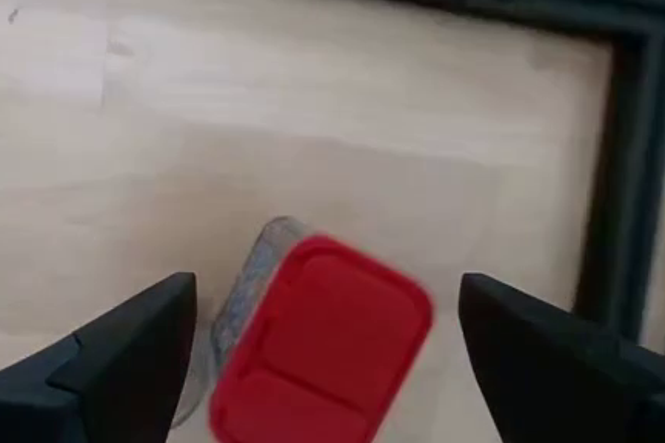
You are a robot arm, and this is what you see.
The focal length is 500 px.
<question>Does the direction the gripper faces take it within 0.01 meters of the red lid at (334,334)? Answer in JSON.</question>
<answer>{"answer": false}</answer>
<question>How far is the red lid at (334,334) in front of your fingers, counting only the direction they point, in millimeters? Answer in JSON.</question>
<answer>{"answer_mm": 21}</answer>
